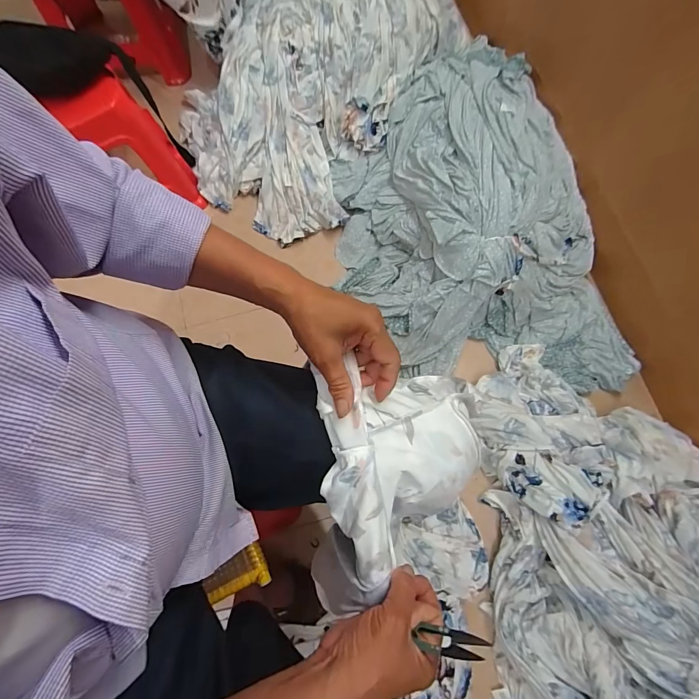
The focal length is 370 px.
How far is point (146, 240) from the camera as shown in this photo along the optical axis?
1.003ft

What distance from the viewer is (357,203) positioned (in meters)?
0.967

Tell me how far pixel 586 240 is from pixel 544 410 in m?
0.431

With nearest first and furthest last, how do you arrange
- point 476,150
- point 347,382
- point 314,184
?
point 347,382 < point 476,150 < point 314,184

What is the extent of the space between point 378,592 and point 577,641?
583 mm

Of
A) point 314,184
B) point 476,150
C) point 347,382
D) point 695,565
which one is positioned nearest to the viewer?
point 347,382

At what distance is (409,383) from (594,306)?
2.360ft

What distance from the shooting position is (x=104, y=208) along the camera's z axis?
27.8 centimetres

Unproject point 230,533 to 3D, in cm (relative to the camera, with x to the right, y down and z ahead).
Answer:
(-13.1, 20.3, 40.5)

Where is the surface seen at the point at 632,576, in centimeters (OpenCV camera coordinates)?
(47.0, 37.7, 61.0)

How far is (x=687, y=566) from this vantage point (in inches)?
22.81

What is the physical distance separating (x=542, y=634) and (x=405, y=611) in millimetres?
597

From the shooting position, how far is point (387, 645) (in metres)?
0.282

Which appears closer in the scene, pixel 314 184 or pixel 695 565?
pixel 695 565

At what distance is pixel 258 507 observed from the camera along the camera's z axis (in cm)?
42.6

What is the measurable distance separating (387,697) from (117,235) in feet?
1.360

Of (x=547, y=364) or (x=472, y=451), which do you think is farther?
(x=547, y=364)

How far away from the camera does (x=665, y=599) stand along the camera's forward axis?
58.1 centimetres

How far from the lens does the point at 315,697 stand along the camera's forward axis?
0.266 m

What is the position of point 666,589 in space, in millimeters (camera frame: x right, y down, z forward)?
(504, 381, 584)

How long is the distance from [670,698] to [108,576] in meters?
0.873

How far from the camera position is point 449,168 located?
80.4 centimetres
